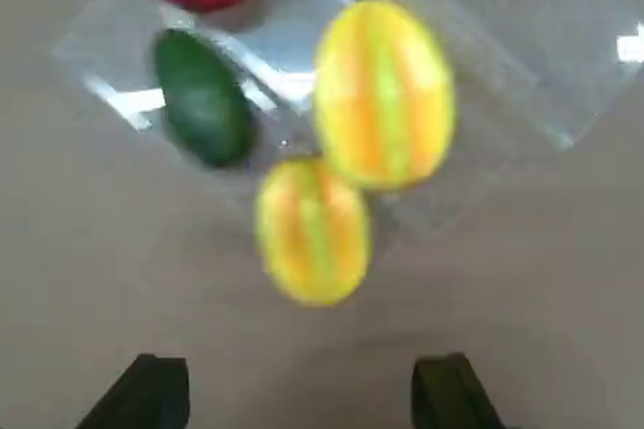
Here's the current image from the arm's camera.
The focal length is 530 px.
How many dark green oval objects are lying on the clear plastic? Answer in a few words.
Just one

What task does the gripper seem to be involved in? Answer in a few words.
Probably picking up fruit-like objects

distance from camera to the thing near (204,115)? Answer in metres. Number only.
0.33

The thing near (204,115) — how wide is it in reality? Answer in metres. Number only.
0.05

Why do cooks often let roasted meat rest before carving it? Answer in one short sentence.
Resting helps the meat keep more of its juices when it is cut.

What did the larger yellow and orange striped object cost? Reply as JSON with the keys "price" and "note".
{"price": null, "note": "The price can't be told from the photo."}

How long is the thing near (204,115) physically? Answer in metres. Number only.
0.09

